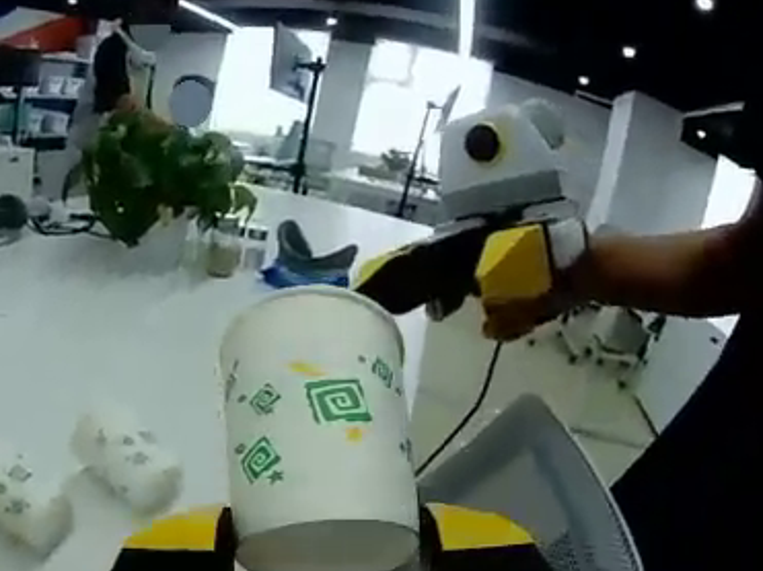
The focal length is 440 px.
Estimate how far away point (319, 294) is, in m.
0.14
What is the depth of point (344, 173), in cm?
376.7
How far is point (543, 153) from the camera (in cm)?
21.3
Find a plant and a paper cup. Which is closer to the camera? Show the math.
Plant: at (151, 171), depth ≈ 70.7 cm
Paper cup: at (323, 496), depth ≈ 9.2 cm
Compare the depths: 9.2 < 70.7
Closer to the camera: paper cup
